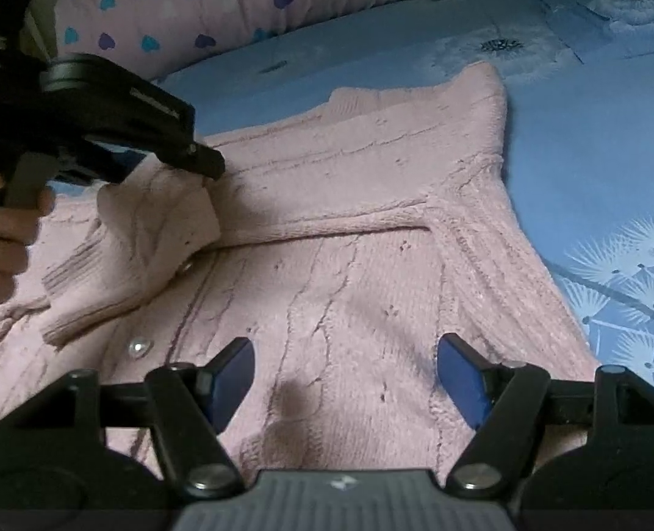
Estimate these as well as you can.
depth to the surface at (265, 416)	17.0 cm
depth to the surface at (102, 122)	19.2 cm
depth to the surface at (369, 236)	24.3 cm
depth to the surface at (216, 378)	10.2 cm
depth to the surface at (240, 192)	30.5 cm
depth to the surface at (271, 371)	18.8 cm
